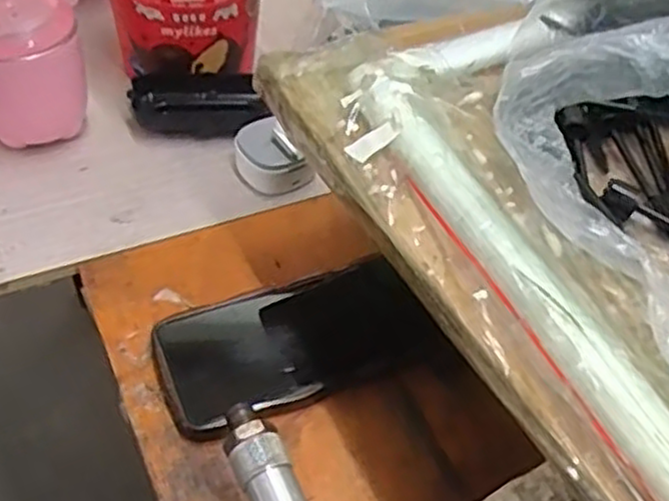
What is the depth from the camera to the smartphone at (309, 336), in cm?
43.2
